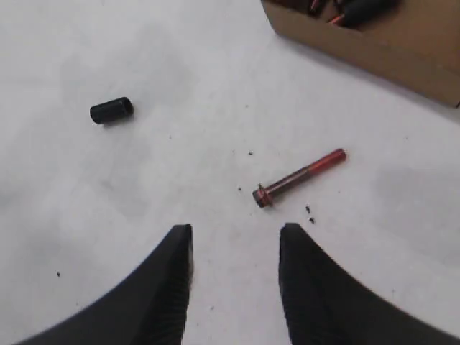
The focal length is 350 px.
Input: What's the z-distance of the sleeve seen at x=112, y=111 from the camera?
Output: 12 inches
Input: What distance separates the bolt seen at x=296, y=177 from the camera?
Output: 10 inches
